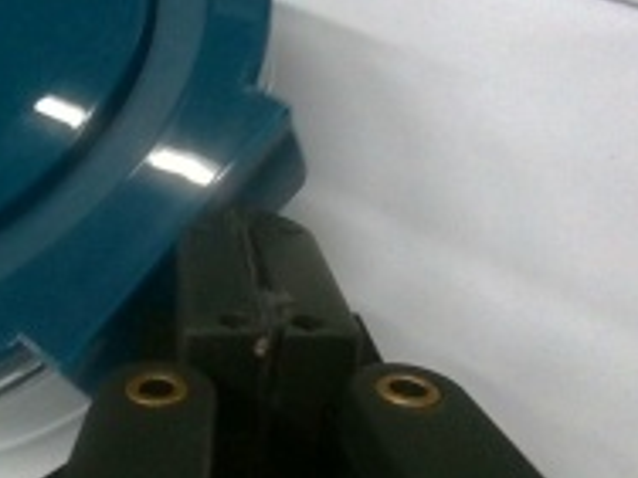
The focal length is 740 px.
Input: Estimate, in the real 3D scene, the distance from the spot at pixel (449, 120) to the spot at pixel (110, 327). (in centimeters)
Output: 12.8cm.
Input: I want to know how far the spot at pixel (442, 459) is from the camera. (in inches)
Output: 2.5in.
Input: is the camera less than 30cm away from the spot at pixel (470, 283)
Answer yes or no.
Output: Yes.
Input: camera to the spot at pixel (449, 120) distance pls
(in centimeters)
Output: 19.4cm.
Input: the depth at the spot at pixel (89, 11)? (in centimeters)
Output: 11.3cm.
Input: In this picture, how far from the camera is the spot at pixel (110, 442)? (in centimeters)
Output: 6.1cm.
